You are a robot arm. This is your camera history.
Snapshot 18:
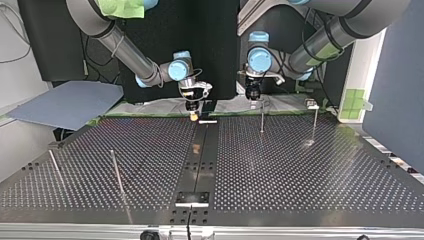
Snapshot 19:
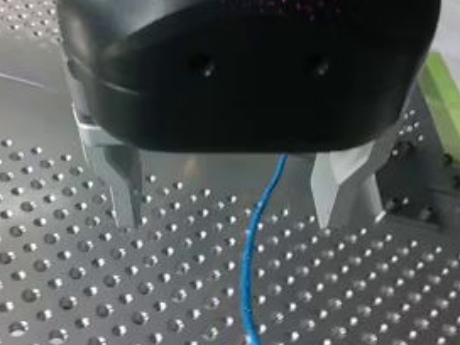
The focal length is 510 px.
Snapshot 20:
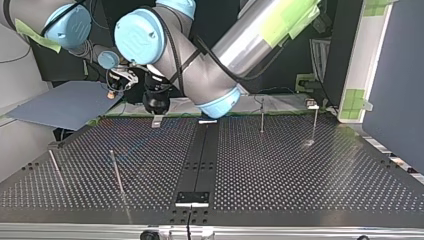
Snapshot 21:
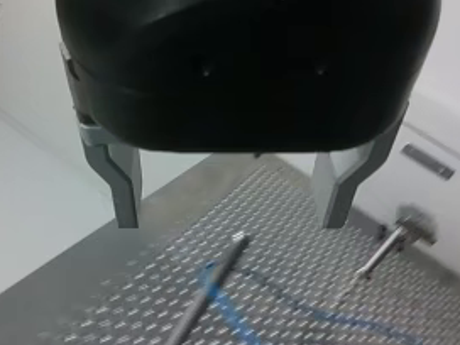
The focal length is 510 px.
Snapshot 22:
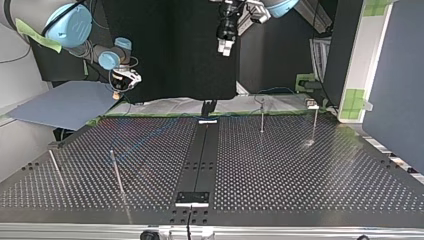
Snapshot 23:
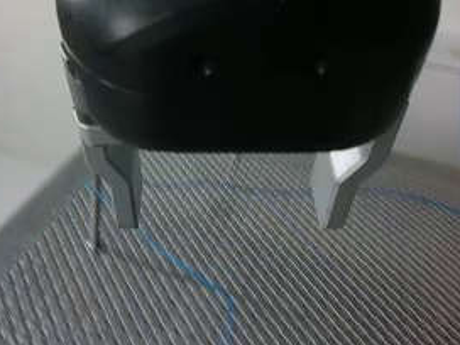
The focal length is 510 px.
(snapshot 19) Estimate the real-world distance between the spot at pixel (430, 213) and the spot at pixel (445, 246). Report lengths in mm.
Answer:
27 millimeters.
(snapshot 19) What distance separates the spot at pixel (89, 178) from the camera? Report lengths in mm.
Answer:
342 millimeters.
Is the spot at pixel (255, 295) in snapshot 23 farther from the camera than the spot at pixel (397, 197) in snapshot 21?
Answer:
No.
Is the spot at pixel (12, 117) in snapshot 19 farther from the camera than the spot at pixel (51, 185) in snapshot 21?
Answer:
No.
